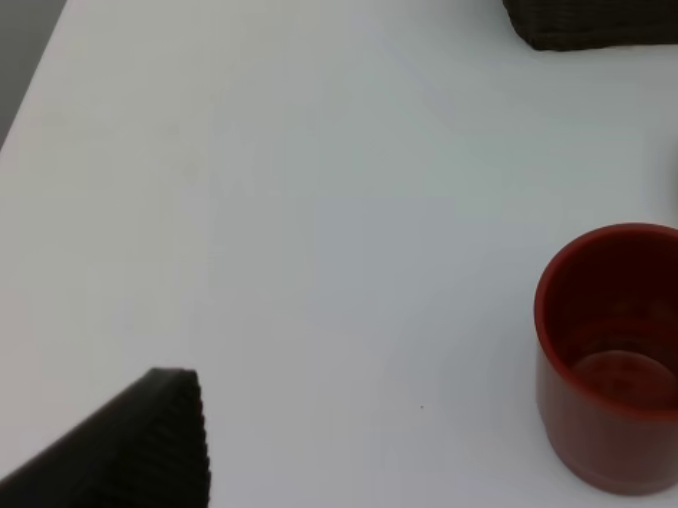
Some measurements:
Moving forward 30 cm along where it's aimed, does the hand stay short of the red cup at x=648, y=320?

No

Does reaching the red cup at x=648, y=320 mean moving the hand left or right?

Right

